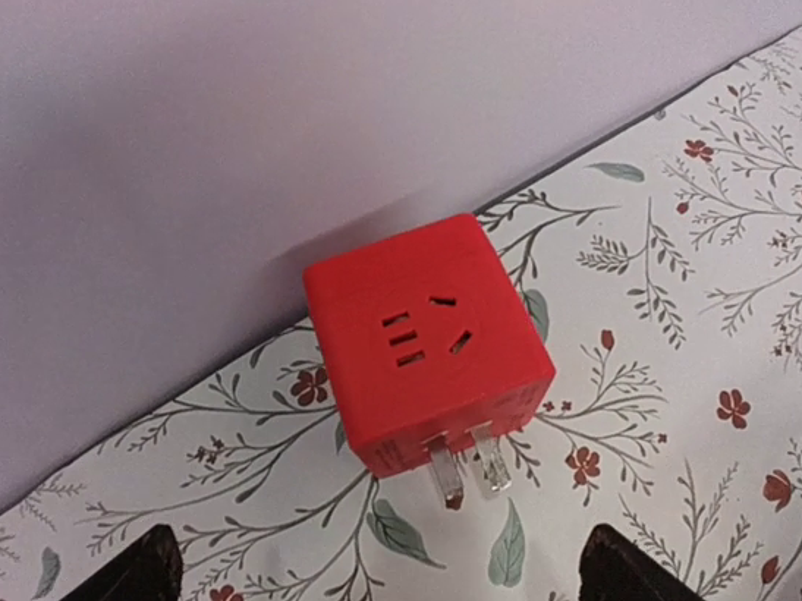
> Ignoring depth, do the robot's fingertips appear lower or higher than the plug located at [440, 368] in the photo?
Lower
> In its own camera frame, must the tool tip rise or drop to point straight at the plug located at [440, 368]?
Up
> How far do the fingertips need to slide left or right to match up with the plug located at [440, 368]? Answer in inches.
Right 0.6 inches
